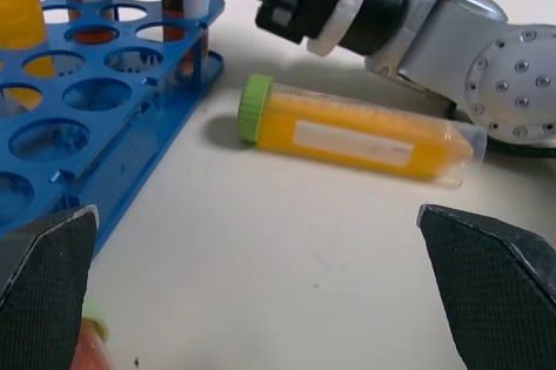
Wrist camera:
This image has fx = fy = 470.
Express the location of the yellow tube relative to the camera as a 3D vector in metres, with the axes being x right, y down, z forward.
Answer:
(0.037, -0.031, 0.237)
